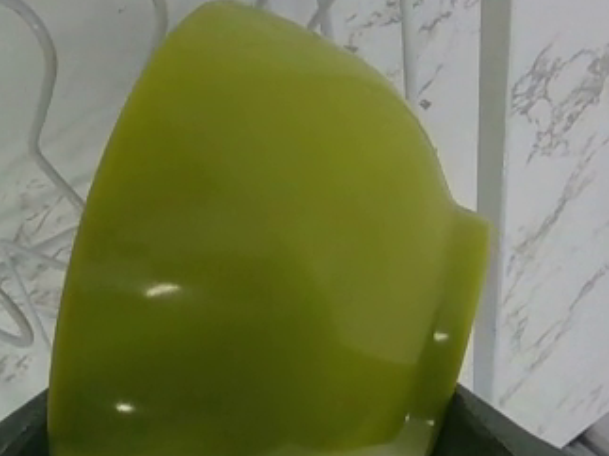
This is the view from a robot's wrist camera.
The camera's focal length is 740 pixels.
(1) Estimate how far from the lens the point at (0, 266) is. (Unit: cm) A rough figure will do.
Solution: about 26 cm
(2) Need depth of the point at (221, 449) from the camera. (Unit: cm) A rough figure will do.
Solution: about 11 cm
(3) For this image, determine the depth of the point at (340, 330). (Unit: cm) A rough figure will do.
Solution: about 11 cm
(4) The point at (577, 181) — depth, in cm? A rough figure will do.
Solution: about 45 cm
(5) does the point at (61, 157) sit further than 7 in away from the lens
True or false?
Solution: true
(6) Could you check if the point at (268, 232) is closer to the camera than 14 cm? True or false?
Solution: true
